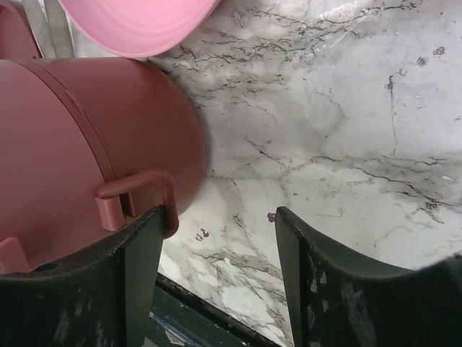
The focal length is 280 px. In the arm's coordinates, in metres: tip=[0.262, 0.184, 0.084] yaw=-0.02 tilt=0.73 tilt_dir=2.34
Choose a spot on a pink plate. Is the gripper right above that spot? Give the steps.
Pink plate: pixel (133, 28)
Where the gripper would land: (278, 170)
Error right in the picture ≈ -0.116 m
Error up in the picture ≈ 0.100 m
Picture right, in the arm's axes = (cos(yaw), sin(yaw)) = (cos(-0.02), sin(-0.02)) = (1.000, -0.020)
Picture up, in the arm's axes = (-sin(yaw), cos(yaw)) = (0.020, 1.000)
Move = error right · picture right + error up · picture up = -0.116 · (1.000, -0.020) + 0.100 · (0.020, 1.000) = (-0.114, 0.102) m
New position = tip + move = (0.262, 0.184) + (-0.114, 0.102) = (0.148, 0.286) m
Distance to move = √((-0.114)² + 0.102²) = 0.153 m
Lined up (within 0.02 m)? 0.153 ≥ 0.02, so no
